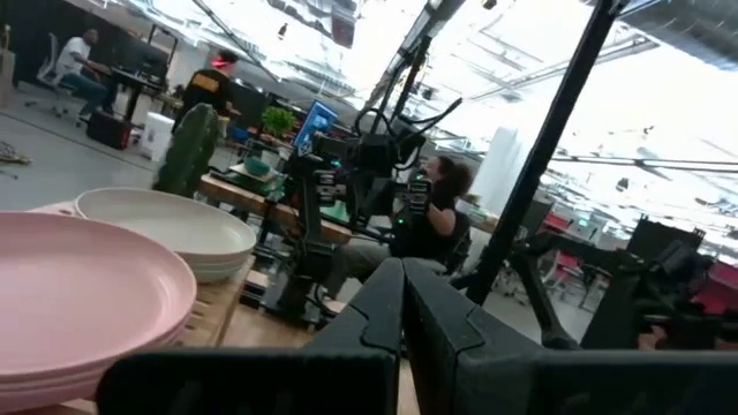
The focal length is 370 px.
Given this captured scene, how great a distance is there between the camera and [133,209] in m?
0.478

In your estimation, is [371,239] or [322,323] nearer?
[322,323]

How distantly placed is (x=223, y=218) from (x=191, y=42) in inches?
223.31

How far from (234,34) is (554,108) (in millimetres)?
5409

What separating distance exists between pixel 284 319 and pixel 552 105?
2.306 feet

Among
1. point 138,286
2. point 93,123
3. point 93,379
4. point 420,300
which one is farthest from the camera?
point 93,123

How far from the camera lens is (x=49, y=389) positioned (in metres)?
0.194

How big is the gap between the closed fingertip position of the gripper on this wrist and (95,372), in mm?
205

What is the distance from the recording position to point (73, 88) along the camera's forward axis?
16.463ft

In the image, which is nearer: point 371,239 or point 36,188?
point 371,239

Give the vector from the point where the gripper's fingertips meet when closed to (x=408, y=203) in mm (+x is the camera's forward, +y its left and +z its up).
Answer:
(487, -49, 30)

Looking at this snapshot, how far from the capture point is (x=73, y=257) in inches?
12.77

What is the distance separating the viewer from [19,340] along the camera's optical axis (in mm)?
232

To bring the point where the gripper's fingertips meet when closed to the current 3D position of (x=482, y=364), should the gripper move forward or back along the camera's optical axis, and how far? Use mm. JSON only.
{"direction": "back", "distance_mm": 57}

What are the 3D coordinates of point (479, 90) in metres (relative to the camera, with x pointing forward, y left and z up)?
(4.864, -1.406, 1.569)

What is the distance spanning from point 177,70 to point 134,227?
18.668ft

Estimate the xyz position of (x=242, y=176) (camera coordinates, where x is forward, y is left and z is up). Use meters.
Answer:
(2.075, 0.716, 0.187)

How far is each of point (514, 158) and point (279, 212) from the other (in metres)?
3.863

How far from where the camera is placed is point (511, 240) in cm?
77.4

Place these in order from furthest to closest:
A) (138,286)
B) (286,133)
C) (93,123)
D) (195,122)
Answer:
(93,123) → (286,133) → (195,122) → (138,286)

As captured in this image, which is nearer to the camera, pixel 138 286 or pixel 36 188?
pixel 138 286

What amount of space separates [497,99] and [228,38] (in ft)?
12.327

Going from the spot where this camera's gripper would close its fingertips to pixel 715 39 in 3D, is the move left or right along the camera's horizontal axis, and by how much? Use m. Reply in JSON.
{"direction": "right", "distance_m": 1.930}

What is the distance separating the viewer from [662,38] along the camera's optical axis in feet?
7.258

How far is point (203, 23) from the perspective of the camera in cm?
510.1

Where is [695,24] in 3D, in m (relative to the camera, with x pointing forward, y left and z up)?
(2.059, -1.806, 1.034)

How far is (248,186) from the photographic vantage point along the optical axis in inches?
77.89
